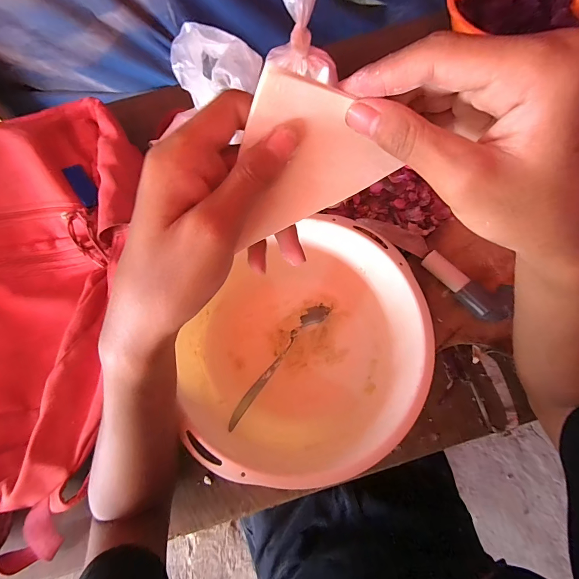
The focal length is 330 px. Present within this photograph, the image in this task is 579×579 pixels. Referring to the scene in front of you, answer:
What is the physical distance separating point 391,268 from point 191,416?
0.230 metres

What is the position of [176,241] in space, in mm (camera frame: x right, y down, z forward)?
(-48, -20, 140)

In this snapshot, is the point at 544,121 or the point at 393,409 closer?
the point at 544,121

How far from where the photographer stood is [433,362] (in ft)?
0.959

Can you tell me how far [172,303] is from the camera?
5.79 inches

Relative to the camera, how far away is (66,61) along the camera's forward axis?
662mm

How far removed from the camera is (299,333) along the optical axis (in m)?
0.363

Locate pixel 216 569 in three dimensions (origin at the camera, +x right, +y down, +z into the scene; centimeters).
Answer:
(-21.3, 82.3, 97.5)

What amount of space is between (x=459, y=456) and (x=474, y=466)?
57 mm

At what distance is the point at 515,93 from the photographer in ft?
0.411

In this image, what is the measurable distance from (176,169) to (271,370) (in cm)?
24.9

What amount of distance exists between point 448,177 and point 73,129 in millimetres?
510

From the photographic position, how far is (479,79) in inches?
5.04

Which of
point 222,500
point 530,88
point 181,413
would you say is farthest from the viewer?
point 222,500

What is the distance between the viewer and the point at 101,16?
0.594 m

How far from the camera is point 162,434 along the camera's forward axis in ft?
0.808

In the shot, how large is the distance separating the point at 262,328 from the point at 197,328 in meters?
0.087

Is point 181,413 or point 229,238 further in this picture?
point 181,413

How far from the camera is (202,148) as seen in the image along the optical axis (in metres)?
0.145

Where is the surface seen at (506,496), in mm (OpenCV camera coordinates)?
(665, 635, 1018)

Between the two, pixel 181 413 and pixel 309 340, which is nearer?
pixel 181 413

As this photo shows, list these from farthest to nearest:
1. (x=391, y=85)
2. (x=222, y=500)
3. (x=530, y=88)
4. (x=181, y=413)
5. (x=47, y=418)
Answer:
(x=222, y=500)
(x=47, y=418)
(x=181, y=413)
(x=391, y=85)
(x=530, y=88)
